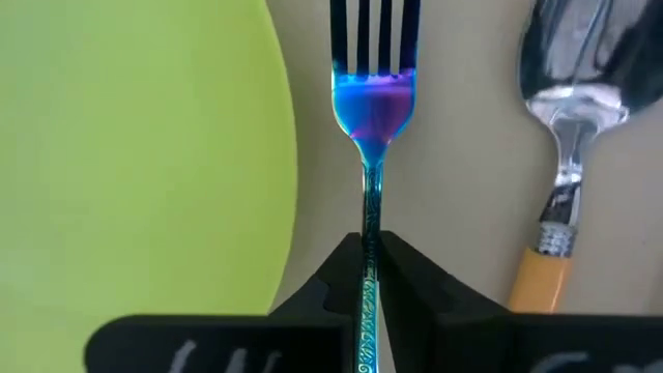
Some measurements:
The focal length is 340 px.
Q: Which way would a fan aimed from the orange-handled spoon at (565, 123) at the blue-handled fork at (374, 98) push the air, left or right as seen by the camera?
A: left
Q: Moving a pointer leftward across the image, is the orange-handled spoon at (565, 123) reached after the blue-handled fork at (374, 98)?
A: no
